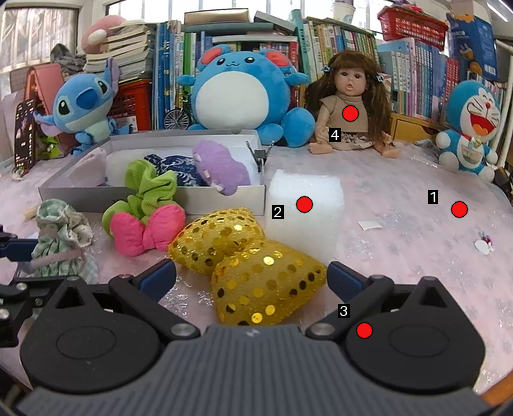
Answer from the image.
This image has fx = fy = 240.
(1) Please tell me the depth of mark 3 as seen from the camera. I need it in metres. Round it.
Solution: I'd say 0.05 metres.
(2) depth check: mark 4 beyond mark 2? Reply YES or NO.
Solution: YES
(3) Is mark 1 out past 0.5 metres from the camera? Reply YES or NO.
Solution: NO
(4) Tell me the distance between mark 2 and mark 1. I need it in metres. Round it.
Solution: approx 0.31 metres
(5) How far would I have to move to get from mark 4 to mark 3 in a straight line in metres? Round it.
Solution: Around 0.48 metres.
